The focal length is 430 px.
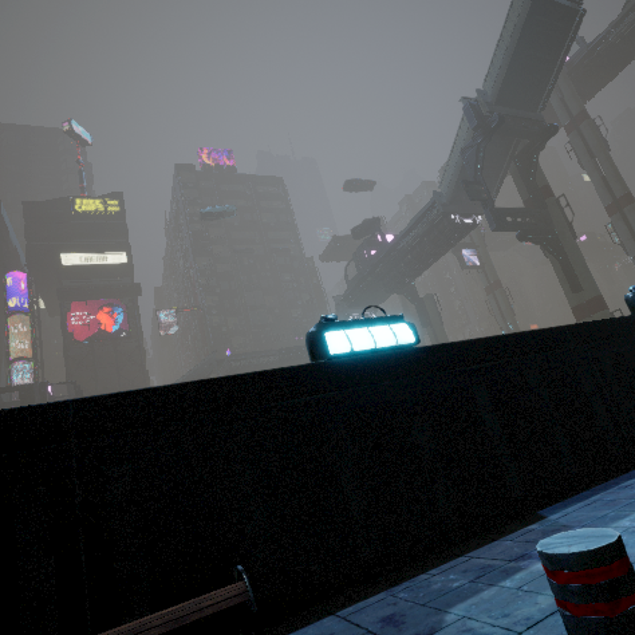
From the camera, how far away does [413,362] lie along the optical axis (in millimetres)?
4718

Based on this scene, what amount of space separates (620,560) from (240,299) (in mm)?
63768

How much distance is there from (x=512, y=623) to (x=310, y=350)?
286cm

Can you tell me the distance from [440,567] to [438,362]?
2.15 m

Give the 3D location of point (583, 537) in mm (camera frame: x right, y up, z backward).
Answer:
(792, -655, -1218)

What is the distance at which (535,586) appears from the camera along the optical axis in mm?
2493

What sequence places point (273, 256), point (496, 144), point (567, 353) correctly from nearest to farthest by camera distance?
point (567, 353), point (496, 144), point (273, 256)

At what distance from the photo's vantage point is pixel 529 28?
87.0 feet

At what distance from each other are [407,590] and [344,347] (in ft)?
7.25

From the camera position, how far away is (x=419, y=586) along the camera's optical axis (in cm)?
307

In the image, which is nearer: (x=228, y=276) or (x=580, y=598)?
(x=580, y=598)

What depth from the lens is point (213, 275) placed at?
62.0 metres

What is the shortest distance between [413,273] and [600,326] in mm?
34760

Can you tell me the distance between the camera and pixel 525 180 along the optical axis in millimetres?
31846

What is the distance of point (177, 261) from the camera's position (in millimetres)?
75343

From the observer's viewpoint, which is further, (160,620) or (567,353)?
(567,353)

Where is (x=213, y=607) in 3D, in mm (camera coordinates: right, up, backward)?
(-630, -1770, -2551)

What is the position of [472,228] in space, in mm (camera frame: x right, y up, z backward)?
(12495, 7138, -34484)

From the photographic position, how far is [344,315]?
163 feet

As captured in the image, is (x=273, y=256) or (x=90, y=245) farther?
(x=273, y=256)

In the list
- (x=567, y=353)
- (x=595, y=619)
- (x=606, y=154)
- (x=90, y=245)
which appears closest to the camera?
(x=595, y=619)

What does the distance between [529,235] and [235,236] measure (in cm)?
4769

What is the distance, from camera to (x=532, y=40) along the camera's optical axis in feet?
88.8
